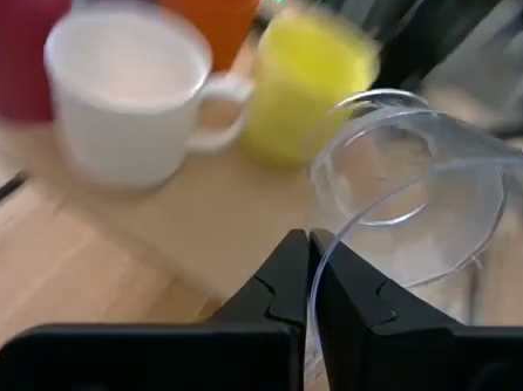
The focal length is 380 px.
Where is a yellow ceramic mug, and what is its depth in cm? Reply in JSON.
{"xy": [316, 68], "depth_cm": 31.7}
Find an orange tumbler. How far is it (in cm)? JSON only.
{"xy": [216, 8], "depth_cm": 26.4}
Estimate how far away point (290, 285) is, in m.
0.072
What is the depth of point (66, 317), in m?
0.342
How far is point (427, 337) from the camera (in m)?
0.043
